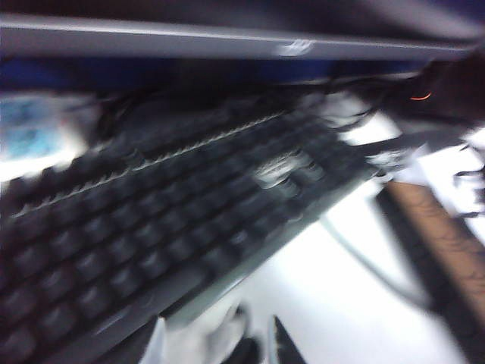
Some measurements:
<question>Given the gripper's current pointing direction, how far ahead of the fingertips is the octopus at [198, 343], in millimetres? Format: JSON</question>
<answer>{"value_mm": 77}</answer>
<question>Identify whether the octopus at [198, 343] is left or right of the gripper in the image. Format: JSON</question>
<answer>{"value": "left"}</answer>
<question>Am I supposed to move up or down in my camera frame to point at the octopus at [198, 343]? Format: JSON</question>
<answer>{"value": "down"}</answer>
